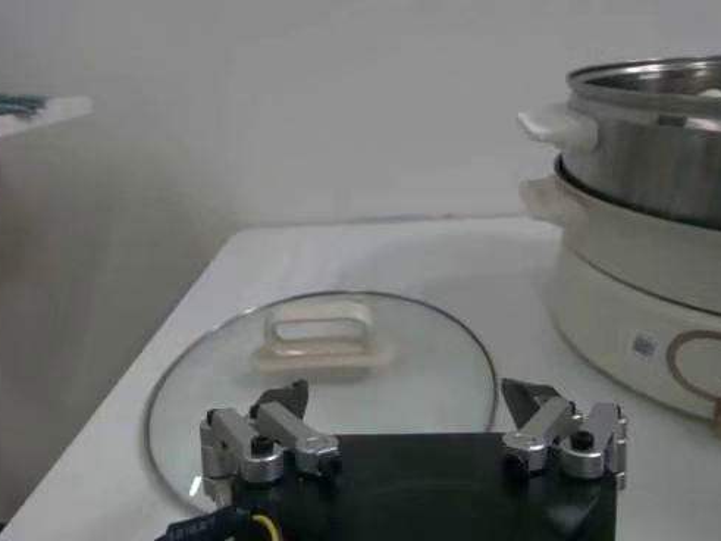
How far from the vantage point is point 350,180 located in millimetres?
698

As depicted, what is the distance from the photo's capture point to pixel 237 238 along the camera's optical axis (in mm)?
708

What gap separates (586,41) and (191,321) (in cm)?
58.3

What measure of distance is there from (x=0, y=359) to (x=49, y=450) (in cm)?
22.5

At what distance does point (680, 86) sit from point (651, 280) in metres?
0.247

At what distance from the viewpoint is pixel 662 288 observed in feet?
1.017

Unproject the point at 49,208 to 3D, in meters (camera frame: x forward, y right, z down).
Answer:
(0.739, -0.466, -0.093)

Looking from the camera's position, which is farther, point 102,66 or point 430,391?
point 102,66

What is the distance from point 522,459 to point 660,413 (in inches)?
10.13

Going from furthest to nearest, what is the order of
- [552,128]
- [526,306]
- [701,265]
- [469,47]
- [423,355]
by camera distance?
[469,47] > [526,306] > [423,355] > [552,128] > [701,265]

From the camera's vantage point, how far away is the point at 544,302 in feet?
1.612

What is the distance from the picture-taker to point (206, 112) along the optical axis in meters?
0.668

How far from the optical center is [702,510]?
0.275 meters

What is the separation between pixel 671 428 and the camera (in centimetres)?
32.8

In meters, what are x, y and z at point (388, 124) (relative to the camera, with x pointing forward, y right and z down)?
(0.660, 0.039, -0.199)

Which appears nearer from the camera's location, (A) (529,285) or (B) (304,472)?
(B) (304,472)

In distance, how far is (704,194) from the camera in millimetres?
267

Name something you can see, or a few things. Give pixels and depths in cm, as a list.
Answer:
- cover [334, 362]: 38.7 cm
